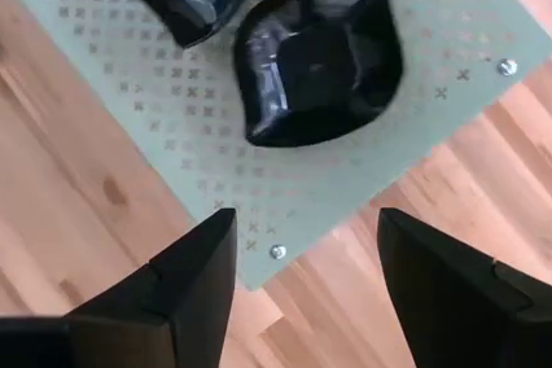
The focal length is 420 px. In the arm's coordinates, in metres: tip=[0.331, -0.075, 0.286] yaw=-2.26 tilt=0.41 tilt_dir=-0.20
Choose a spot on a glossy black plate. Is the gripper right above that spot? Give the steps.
Glossy black plate: pixel (319, 56)
Where the gripper would land: (338, 182)
Error right in the image ≈ -0.010 m
Error up in the image ≈ 0.068 m
Image right, in the arm's axes = (cos(yaw), sin(yaw)) = (cos(-2.26), sin(-2.26)) = (-0.636, -0.772)
Image up, in the arm's axes = (-sin(yaw), cos(yaw)) = (0.772, -0.636)
Move = error right × image right + error up × image up = -0.010 × (-0.636, -0.772) + 0.068 × (0.772, -0.636) = (0.059, -0.036) m
Goal = tip + move = (0.331, -0.075) + (0.059, -0.036) = (0.390, -0.111) m
Length of the move = √(0.059² + (-0.036)²) = 0.069 m
Lined up (within 0.02 m)? 0.069 ≥ 0.02, so no
